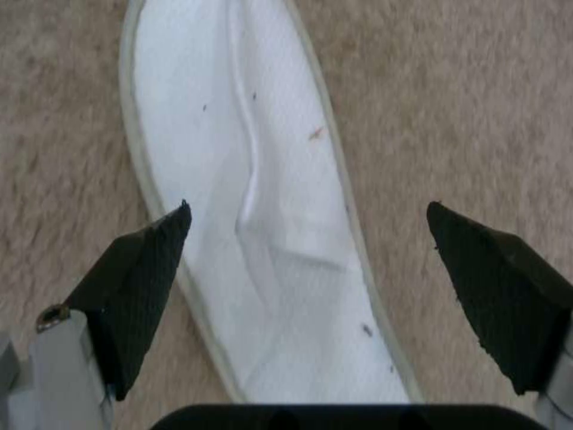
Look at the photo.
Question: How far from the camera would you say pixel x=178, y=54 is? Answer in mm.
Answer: 154

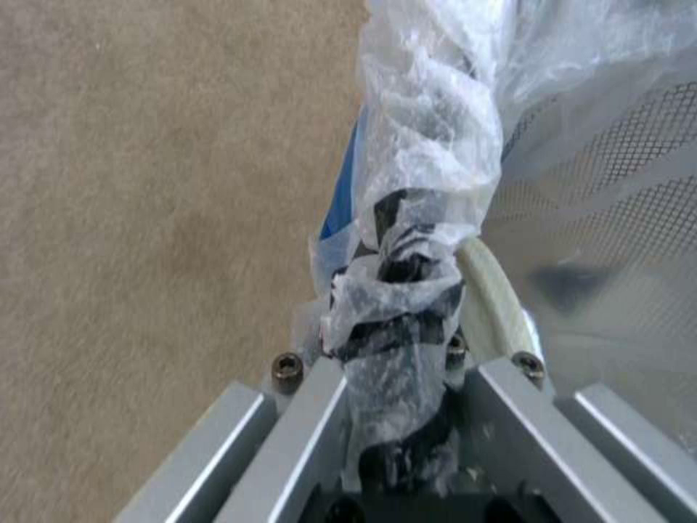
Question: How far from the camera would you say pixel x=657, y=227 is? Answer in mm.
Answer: 184

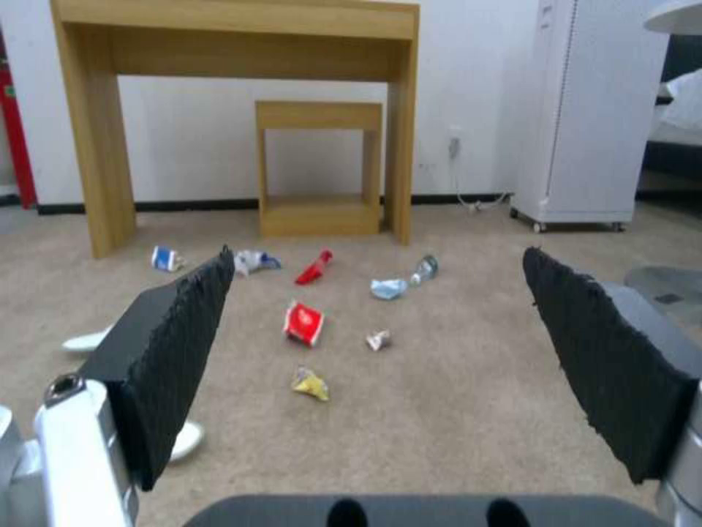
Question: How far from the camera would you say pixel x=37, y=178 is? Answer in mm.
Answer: 1861

